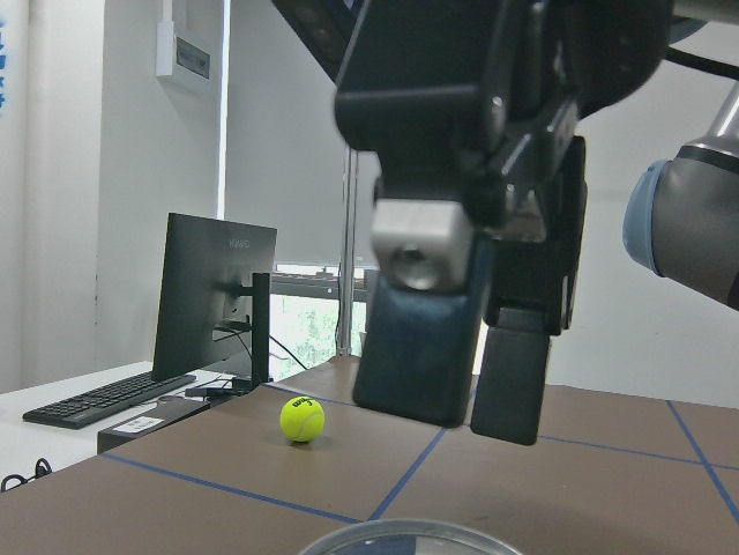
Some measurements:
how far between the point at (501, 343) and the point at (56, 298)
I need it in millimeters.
approximately 2368 mm
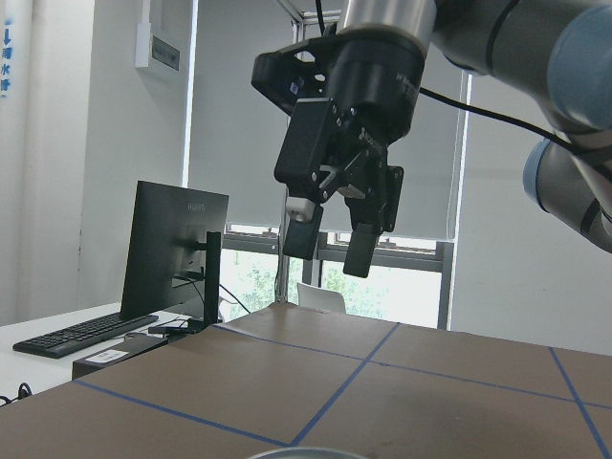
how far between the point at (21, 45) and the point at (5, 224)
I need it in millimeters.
approximately 850 mm
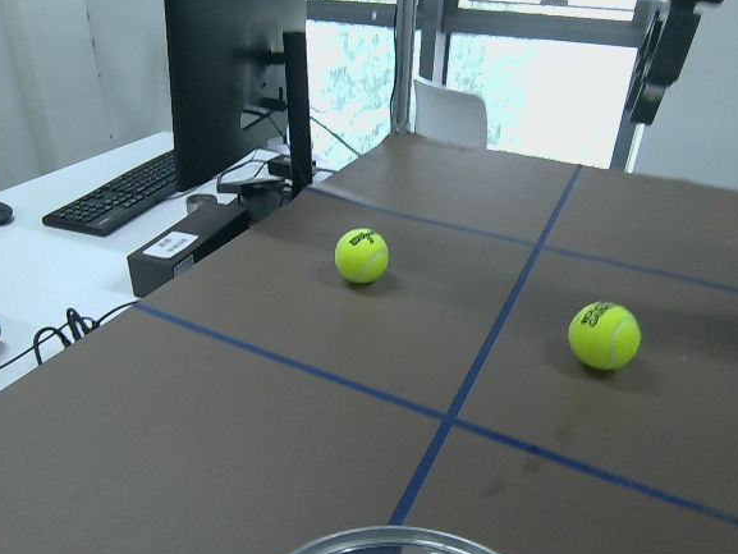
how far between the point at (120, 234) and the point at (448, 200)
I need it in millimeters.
approximately 587 mm
